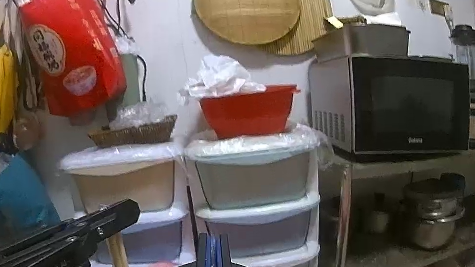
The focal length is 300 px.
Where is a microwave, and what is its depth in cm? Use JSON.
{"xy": [373, 105], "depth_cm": 66.7}
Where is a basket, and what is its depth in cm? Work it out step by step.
Position in the image: (160, 131)
Edges: (95, 144), (173, 127)
Span in pixels = sqrt((173 - 95)^2 + (144 - 127)^2) = 80 px
Actual span ≈ 22.3 cm
Distance from the camera = focal length * actual span / span in pixels = 300 * 22.3 / 80 = 83.6 cm
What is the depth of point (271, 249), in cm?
81.5
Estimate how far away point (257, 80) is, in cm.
101.0
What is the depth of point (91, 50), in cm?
76.2
